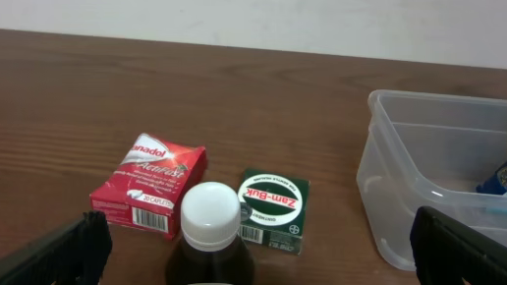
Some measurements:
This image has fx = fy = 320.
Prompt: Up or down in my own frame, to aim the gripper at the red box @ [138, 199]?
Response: down

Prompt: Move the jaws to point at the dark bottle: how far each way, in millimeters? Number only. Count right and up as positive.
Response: [-22, -70]

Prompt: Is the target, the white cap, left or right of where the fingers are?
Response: left

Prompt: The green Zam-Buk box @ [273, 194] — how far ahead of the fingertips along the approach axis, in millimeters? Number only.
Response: 149

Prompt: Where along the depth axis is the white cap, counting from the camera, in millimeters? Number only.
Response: 159

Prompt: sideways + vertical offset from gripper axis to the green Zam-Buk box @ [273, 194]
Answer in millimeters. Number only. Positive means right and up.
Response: [19, -115]

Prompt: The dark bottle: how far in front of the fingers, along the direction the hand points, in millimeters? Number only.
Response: 43

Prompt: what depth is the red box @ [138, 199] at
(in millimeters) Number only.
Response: 253

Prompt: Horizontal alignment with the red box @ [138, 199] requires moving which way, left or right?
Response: left

